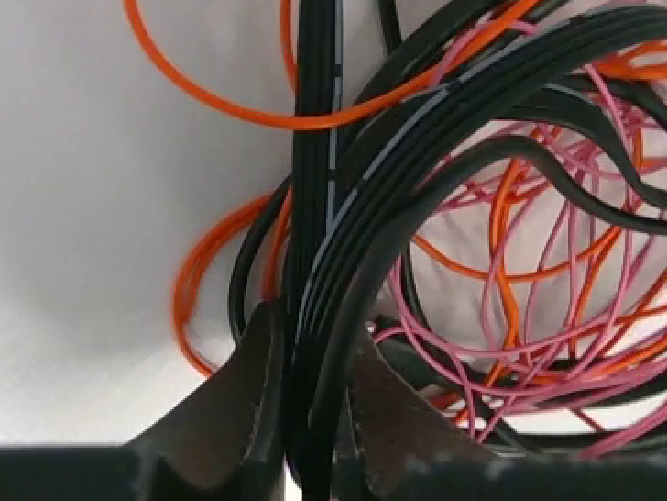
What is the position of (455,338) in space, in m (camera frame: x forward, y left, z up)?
(0.179, -0.030, -0.022)

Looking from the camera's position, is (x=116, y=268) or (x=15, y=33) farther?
(x=116, y=268)

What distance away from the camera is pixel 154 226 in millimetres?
137

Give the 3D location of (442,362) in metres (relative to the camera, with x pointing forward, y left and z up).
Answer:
(0.166, -0.025, -0.026)

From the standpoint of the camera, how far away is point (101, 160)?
0.416ft

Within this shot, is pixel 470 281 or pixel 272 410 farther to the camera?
pixel 470 281

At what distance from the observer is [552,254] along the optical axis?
17.8 centimetres

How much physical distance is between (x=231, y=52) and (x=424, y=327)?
0.069m

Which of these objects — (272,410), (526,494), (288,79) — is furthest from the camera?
(288,79)

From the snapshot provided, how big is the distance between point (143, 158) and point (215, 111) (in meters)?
0.016

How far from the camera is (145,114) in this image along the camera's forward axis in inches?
4.99

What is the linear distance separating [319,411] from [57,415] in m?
0.065

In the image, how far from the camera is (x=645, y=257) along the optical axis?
0.591 feet

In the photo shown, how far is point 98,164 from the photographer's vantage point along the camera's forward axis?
127mm

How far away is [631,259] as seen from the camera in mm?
177

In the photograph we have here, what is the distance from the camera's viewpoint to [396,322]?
0.160 metres

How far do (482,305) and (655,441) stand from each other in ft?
0.183
